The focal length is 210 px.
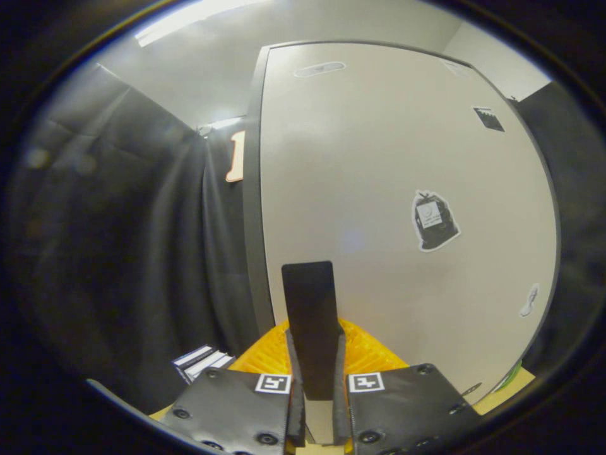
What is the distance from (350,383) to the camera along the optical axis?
0.188ft

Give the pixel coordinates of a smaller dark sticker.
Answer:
(488, 119)

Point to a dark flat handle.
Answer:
[309,316]

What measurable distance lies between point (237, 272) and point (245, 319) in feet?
0.668

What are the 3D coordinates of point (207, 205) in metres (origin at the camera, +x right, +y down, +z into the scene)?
(-0.395, -0.108, 0.786)

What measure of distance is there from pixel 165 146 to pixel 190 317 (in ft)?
2.425

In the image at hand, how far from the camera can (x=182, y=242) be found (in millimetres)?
683

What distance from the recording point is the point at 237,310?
26.62 inches

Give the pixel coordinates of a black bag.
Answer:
(434, 221)

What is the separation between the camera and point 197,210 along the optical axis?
77.1cm

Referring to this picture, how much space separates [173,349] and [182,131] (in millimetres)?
976

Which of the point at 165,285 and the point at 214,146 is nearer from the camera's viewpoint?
the point at 165,285

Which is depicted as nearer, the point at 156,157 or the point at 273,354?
the point at 273,354

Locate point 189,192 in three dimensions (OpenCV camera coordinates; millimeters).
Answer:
(-466, -167, 748)

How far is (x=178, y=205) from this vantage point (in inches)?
27.04

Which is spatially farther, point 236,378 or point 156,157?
point 156,157

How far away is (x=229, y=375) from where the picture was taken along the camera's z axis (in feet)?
0.203

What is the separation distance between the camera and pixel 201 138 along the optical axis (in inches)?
32.54

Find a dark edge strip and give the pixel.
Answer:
(253, 208)

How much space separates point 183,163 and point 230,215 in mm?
336

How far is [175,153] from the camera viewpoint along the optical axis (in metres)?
0.672

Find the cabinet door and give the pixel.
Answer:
(403,189)
